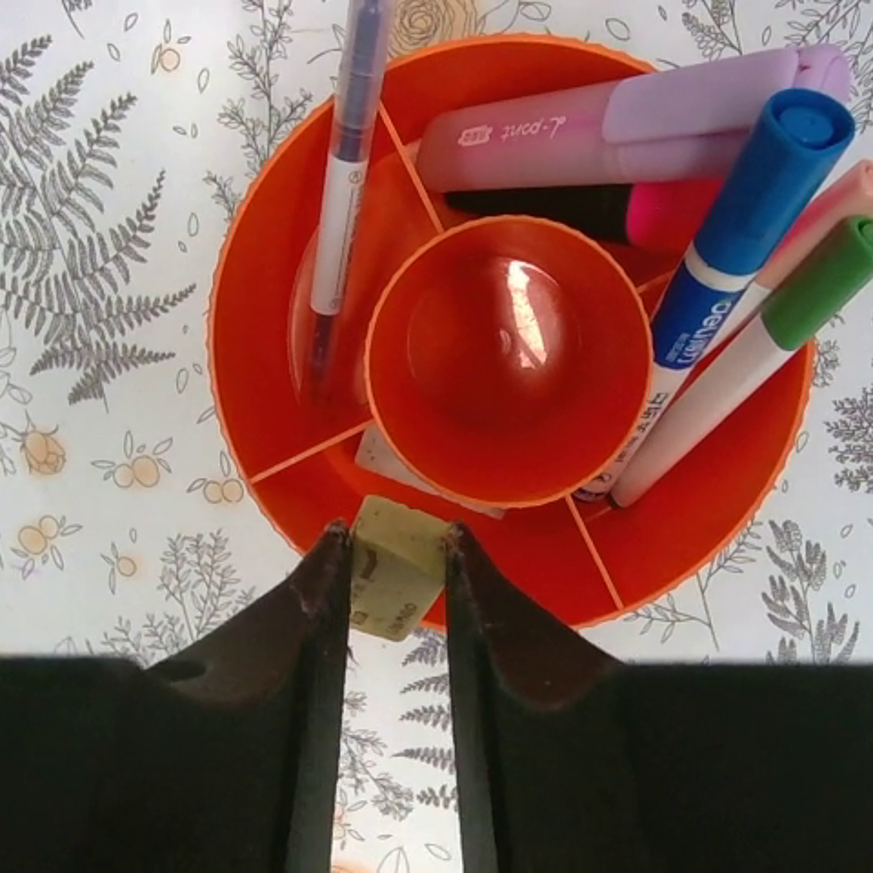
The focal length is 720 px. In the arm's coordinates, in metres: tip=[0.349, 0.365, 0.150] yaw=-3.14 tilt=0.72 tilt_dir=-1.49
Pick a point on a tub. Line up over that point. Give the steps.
Tub: pixel (239, 328)
Spot straight below the gripper: (399, 536)
Offset right in the picture ≈ -0.047 m
Offset up in the picture ≈ 0.043 m
Picture right, in the arm's axes = (cos(yaw), sin(yaw)) = (cos(-3.14), sin(-3.14)) = (-1.000, -0.002)
Picture up, in the arm's axes = (-sin(yaw), cos(yaw)) = (0.002, -1.000)
Move = offset right · picture right + offset up · picture up = -0.047 · (-1.000, -0.002) + 0.043 · (0.002, -1.000) = (0.047, -0.043) m
Goal = tip + move = (0.349, 0.365) + (0.047, -0.043) = (0.396, 0.322) m
Distance to move = √(0.047² + (-0.043)²) = 0.064 m
Already lined up (within 0.02 m)? 0.064 ≥ 0.02, so no
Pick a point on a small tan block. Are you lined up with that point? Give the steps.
Small tan block: pixel (393, 564)
Spot straight below the gripper: (399, 536)
Offset right in the picture ≈ -0.001 m
Offset up in the picture ≈ -0.005 m
Picture right, in the arm's axes = (cos(yaw), sin(yaw)) = (cos(-3.14), sin(-3.14)) = (-1.000, -0.002)
Picture up, in the arm's axes = (-sin(yaw), cos(yaw)) = (0.002, -1.000)
Move = offset right · picture right + offset up · picture up = -0.001 · (-1.000, -0.002) + (-0.005) · (0.002, -1.000) = (0.001, 0.005) m
Goal = tip + move = (0.349, 0.365) + (0.001, 0.005) = (0.350, 0.370) m
Distance to move = √(0.001² + 0.005²) = 0.005 m
Lined up (within 0.02 m)? 0.005 < 0.02, so yes
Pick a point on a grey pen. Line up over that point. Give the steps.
Grey pen: pixel (348, 164)
Spot straight below the gripper: (399, 536)
Offset right in the picture ≈ -0.016 m
Offset up in the picture ≈ 0.082 m
Picture right, in the arm's axes = (cos(yaw), sin(yaw)) = (cos(-3.14), sin(-3.14)) = (-1.000, -0.002)
Picture up, in the arm's axes = (-sin(yaw), cos(yaw)) = (0.002, -1.000)
Move = offset right · picture right + offset up · picture up = -0.016 · (-1.000, -0.002) + 0.082 · (0.002, -1.000) = (0.016, -0.082) m
Goal = tip + move = (0.349, 0.365) + (0.016, -0.082) = (0.365, 0.283) m
Distance to move = √(0.016² + (-0.082)²) = 0.084 m
Already lined up (within 0.02 m)? 0.084 ≥ 0.02, so no
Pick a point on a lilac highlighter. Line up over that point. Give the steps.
Lilac highlighter: pixel (642, 119)
Spot straight below the gripper: (399, 536)
Offset right in the picture ≈ 0.049 m
Offset up in the picture ≈ 0.087 m
Picture right, in the arm's axes = (cos(yaw), sin(yaw)) = (cos(-3.14), sin(-3.14)) = (-1.000, -0.002)
Picture up, in the arm's axes = (-sin(yaw), cos(yaw)) = (0.002, -1.000)
Move = offset right · picture right + offset up · picture up = 0.049 · (-1.000, -0.002) + 0.087 · (0.002, -1.000) = (-0.049, -0.087) m
Goal = tip + move = (0.349, 0.365) + (-0.049, -0.087) = (0.300, 0.278) m
Distance to move = √((-0.049)² + (-0.087)²) = 0.100 m
Already lined up (within 0.02 m)? 0.100 ≥ 0.02, so no
